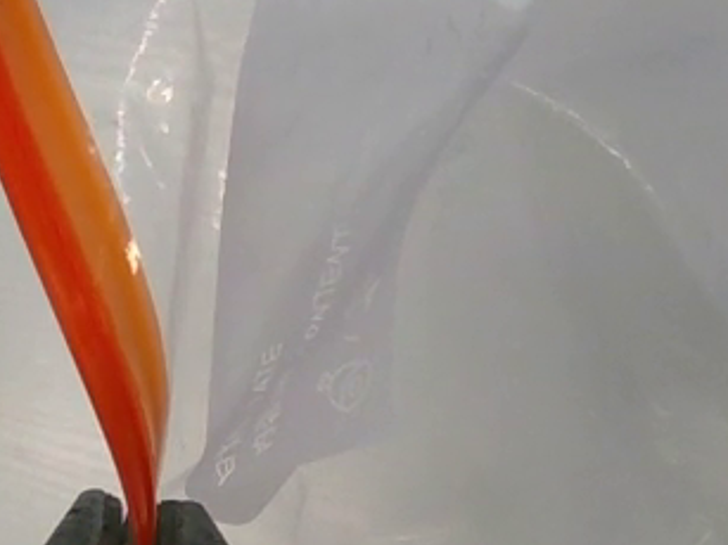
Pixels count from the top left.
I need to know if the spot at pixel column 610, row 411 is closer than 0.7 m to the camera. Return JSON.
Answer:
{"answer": true}
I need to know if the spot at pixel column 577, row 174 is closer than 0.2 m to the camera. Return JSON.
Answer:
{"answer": false}
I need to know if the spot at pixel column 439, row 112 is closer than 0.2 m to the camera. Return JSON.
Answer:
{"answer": false}
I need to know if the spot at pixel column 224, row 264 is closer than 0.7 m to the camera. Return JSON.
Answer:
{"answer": true}
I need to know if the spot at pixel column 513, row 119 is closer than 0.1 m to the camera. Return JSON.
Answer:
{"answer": false}
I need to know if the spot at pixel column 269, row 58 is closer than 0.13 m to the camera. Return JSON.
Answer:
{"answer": false}
